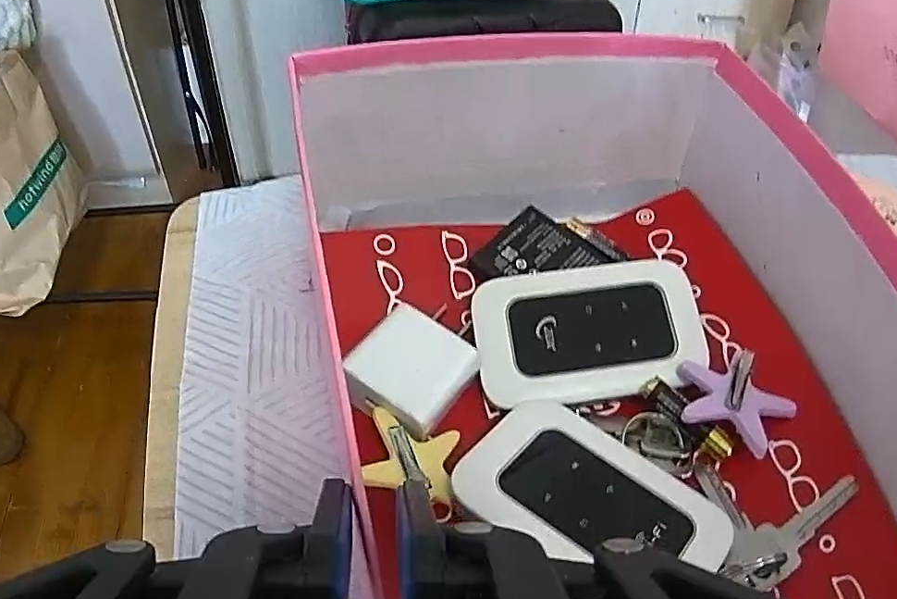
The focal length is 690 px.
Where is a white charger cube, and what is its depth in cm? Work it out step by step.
Pixel: (411, 371)
Edge pixels: (365, 336), (453, 404)
Apparent size = sqrt((453 - 365)^2 + (404 - 336)^2) = 111 px
Real size: about 4.3 cm
Distance = focal length * real size / apparent size = 690 * 4.3 / 111 = 26.7 cm
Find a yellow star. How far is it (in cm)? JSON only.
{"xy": [413, 459], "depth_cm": 24.3}
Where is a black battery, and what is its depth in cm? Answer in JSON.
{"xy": [534, 246], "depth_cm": 30.9}
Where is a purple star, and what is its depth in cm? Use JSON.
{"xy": [737, 404], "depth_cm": 23.7}
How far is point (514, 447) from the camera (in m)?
0.241
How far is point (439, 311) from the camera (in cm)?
29.2
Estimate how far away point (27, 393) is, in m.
1.111
